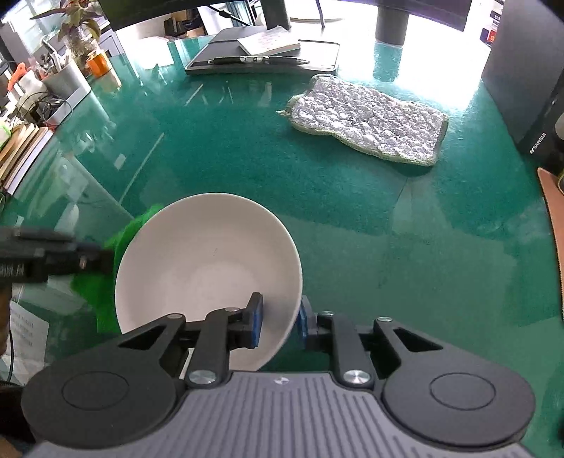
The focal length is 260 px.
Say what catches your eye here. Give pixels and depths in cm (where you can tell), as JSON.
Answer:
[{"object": "white bowl", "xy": [208, 268], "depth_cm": 15.2}, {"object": "cloth", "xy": [99, 289], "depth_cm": 15.0}, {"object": "green glass table", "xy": [353, 218]}, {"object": "plant", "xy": [75, 16]}, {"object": "grey quilted mat", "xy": [370, 120], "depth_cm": 24.2}, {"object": "black box", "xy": [529, 85]}]

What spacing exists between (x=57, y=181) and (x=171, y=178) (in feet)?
0.730

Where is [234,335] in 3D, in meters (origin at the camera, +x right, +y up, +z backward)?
(-0.017, -0.037, -0.095)

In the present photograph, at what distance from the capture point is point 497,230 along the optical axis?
0.612 feet

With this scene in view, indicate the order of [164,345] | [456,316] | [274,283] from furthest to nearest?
[456,316]
[274,283]
[164,345]

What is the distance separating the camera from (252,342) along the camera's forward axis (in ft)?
0.315

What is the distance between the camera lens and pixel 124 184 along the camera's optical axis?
0.251 m

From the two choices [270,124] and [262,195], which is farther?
[270,124]

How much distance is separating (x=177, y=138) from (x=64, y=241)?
18.3cm

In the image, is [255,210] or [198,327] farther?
[255,210]

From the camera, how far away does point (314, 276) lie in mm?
190

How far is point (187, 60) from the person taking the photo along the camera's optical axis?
1.191ft

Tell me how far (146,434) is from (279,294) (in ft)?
0.330

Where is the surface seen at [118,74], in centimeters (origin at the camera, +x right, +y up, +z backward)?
(-34.2, 34.8, -39.8)

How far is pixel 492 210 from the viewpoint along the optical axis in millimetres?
195

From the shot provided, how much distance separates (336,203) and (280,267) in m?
0.103

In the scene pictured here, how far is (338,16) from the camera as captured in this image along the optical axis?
19.67 inches

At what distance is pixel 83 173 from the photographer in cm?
27.3
